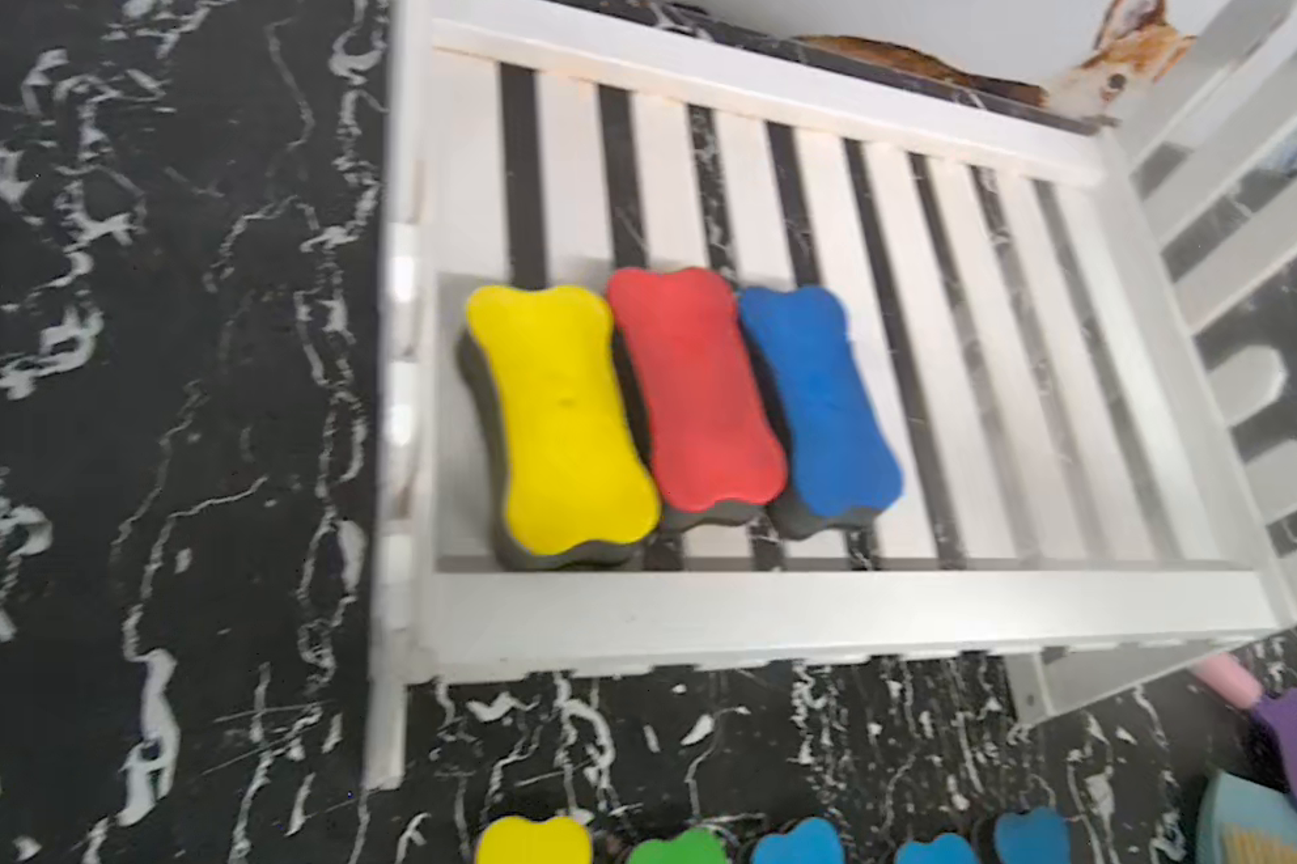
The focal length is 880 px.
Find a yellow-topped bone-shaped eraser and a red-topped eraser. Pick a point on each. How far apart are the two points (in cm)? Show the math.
Yellow-topped bone-shaped eraser: pixel (530, 856), depth: about 29.9 cm
Red-topped eraser: pixel (713, 447), depth: about 22.9 cm
Gap in the image plane: about 14.2 cm
Depth gap = 29.9 - 22.9 = 7.0 cm
Distance = sqrt(gap in the image plane^2 + depth gap^2) = sqrt(14.2^2 + 7.0^2) = 15.8 cm
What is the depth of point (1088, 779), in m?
0.420
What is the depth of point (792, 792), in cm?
36.2
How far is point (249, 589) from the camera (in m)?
0.317
